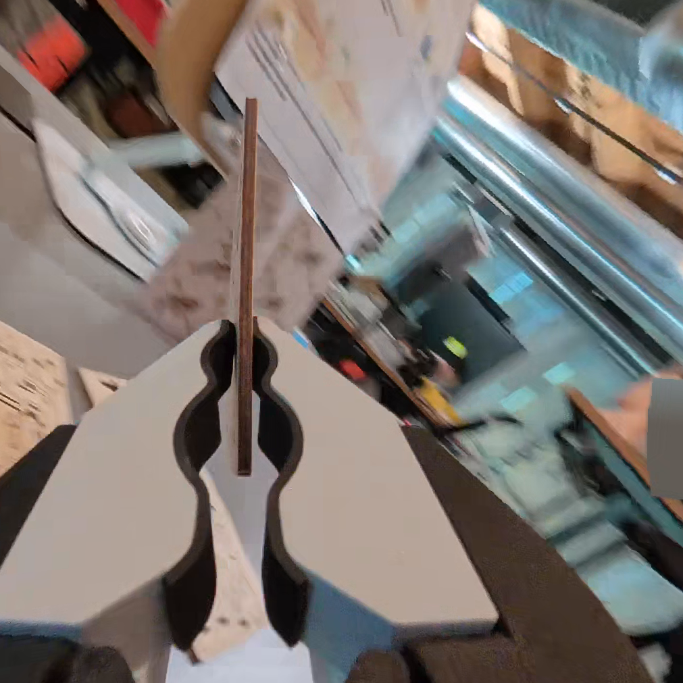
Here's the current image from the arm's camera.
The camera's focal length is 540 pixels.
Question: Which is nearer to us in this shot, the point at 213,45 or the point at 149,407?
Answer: the point at 149,407

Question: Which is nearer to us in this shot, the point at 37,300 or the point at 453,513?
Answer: the point at 453,513

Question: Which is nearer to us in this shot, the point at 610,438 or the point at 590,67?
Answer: the point at 610,438

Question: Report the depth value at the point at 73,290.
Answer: approx. 13.5 inches

